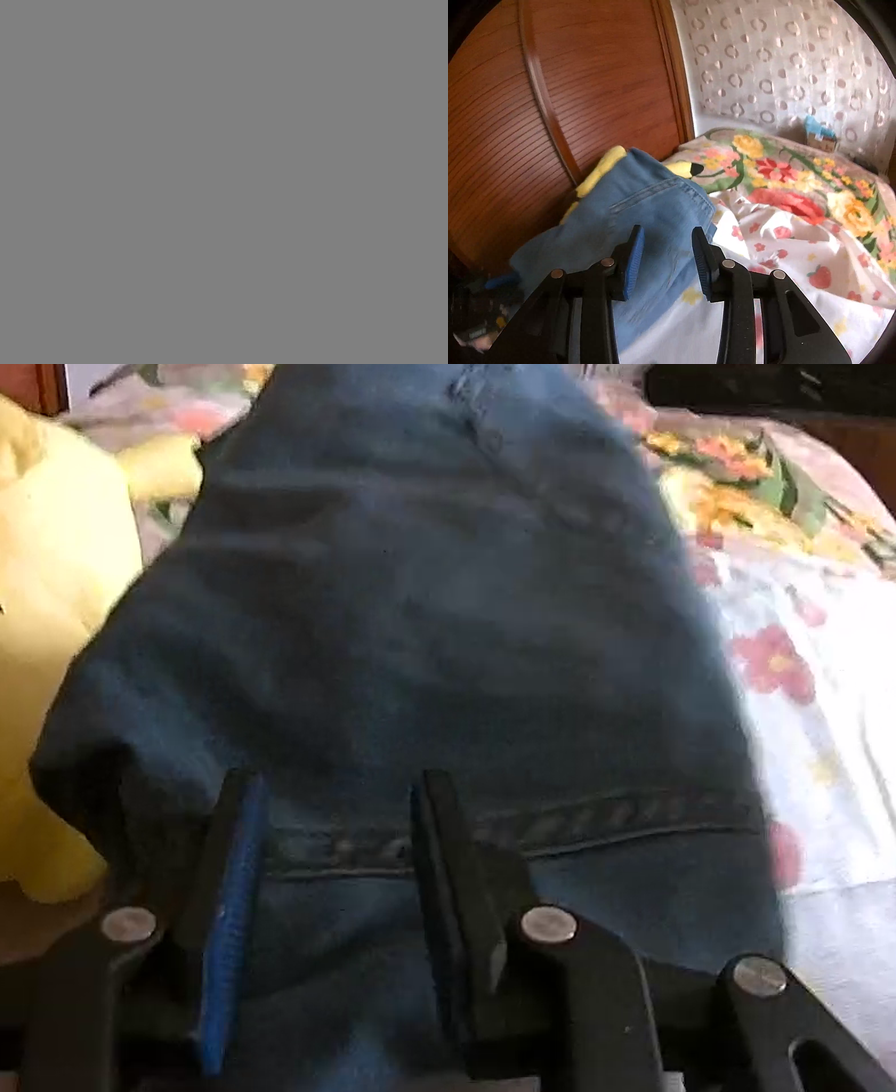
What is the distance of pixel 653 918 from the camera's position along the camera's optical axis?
0.139 m

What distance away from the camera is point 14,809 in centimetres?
32.9

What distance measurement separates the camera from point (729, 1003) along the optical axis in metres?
0.073

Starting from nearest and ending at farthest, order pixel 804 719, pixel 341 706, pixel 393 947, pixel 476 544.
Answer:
pixel 393 947, pixel 341 706, pixel 476 544, pixel 804 719

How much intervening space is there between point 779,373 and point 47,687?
0.381 metres

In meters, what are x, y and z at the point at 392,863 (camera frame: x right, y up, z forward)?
(-0.010, -0.026, 0.134)

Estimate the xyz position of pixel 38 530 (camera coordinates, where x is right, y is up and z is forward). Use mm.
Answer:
(-271, 126, 396)

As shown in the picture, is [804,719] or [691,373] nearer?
[691,373]

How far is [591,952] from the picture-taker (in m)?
0.081

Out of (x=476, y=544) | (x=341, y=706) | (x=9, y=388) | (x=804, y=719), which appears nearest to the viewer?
(x=341, y=706)

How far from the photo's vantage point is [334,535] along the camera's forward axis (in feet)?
0.565

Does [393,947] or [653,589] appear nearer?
[393,947]

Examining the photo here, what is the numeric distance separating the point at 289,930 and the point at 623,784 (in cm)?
7.8

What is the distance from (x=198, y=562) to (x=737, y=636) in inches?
10.61

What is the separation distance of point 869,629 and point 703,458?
90.1cm

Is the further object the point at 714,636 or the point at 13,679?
the point at 13,679

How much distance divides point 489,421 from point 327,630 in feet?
0.349

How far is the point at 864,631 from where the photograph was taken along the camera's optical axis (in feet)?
1.186

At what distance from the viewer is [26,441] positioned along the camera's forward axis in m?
0.380

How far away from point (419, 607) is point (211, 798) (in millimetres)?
70

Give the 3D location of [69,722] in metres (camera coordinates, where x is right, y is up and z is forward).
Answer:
(-0.073, -0.001, 0.122)

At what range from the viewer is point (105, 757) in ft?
0.400

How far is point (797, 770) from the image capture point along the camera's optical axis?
10.93 inches
